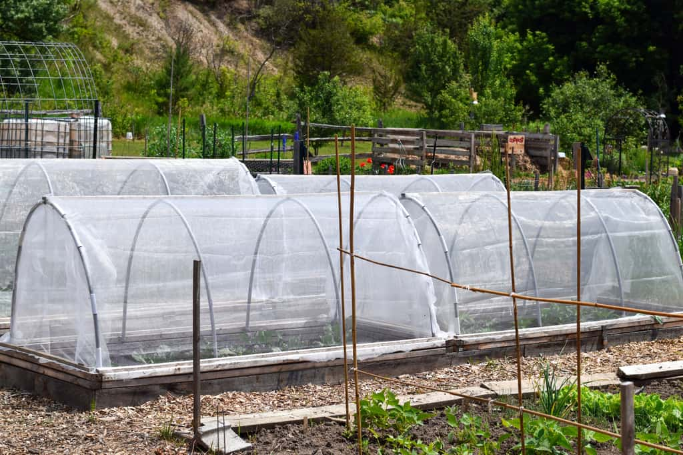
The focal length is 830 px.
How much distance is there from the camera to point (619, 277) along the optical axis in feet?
27.8

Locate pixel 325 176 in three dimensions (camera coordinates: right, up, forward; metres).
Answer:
(-0.22, 0.68, 11.13)

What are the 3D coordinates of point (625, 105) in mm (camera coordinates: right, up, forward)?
(9661, 4144, 28391)

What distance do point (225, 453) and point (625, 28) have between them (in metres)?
33.6

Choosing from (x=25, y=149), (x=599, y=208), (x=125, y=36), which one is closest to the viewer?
(x=599, y=208)

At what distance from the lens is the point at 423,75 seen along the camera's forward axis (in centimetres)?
3519

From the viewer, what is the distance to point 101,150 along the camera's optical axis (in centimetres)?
1421

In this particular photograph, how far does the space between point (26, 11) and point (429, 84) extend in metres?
15.9

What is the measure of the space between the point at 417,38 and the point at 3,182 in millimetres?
29791

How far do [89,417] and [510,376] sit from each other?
3378 millimetres

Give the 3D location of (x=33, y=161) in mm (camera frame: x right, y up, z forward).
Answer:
(-3382, 729, 9164)

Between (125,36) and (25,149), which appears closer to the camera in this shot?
(25,149)

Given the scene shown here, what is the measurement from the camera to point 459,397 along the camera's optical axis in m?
5.82

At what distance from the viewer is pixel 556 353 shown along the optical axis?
7676 mm

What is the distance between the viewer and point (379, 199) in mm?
7766

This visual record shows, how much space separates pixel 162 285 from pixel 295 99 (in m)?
29.1

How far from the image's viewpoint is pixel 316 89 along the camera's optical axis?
29516mm

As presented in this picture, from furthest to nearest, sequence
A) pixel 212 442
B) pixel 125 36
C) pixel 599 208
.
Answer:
pixel 125 36
pixel 599 208
pixel 212 442

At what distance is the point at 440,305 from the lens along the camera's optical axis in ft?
24.9

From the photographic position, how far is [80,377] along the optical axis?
5902 millimetres

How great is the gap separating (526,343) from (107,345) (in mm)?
3671

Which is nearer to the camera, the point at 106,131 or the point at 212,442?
the point at 212,442

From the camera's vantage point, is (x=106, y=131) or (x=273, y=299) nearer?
(x=273, y=299)
